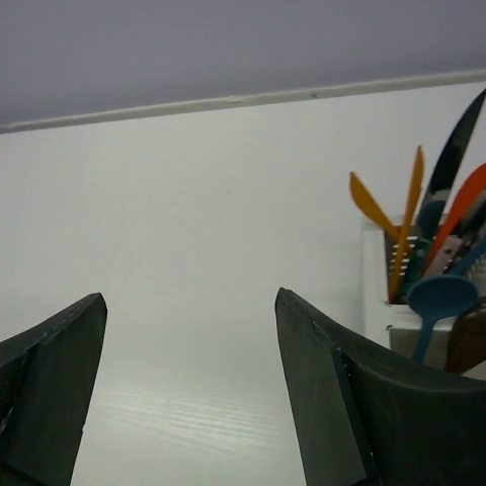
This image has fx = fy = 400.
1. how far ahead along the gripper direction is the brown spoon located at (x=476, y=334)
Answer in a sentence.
The forward distance from the fingertips along the gripper's pointing direction to the brown spoon located at (x=476, y=334) is 4 centimeters.
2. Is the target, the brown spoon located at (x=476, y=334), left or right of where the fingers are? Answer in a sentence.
With respect to the fingers, the brown spoon located at (x=476, y=334) is located on the right.
